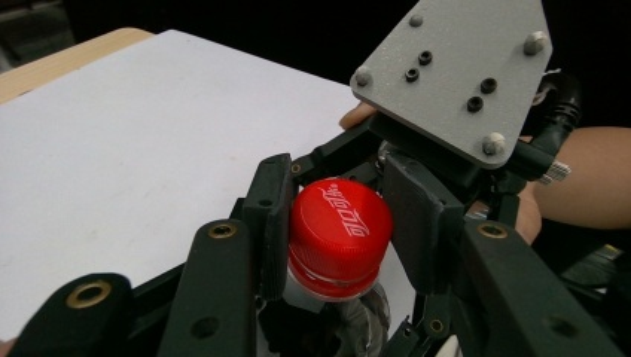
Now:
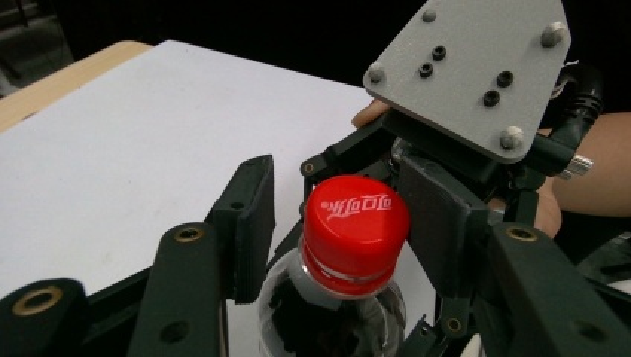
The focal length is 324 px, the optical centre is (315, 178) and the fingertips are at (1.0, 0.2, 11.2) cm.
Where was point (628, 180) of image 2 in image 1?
[606, 189]
